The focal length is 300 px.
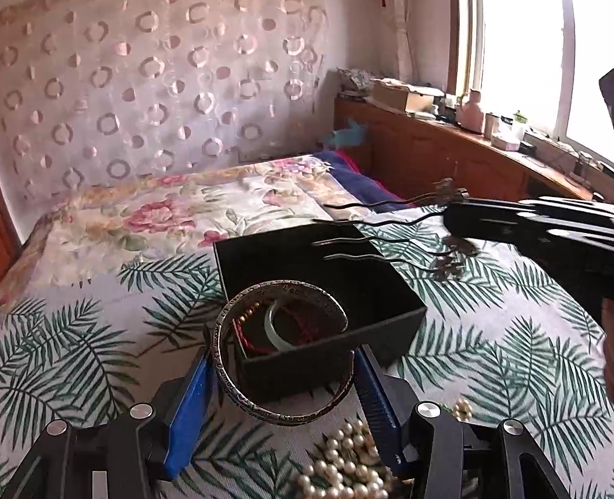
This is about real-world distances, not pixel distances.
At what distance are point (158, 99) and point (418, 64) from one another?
1.746m

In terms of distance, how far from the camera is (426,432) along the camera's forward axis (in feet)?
0.216

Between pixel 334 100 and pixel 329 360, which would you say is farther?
pixel 334 100

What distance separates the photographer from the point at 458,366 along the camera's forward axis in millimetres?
217

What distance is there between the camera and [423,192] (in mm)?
1591

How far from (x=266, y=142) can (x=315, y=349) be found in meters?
2.074

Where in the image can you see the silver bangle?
[282, 346]

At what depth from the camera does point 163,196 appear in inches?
44.16

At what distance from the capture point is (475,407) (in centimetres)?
18.3

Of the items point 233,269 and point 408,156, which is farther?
point 408,156

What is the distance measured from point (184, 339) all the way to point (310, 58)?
2.145 m

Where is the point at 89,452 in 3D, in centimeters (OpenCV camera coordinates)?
(-5.5, 5.1, 4.9)

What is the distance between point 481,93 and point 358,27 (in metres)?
1.131

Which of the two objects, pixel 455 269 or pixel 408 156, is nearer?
pixel 455 269

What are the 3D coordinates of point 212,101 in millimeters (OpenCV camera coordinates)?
(-597, -980, 1746)

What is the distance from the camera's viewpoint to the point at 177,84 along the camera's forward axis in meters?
1.579

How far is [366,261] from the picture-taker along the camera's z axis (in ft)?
0.851

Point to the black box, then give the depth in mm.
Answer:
[390, 305], 232 mm

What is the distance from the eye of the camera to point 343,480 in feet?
0.453
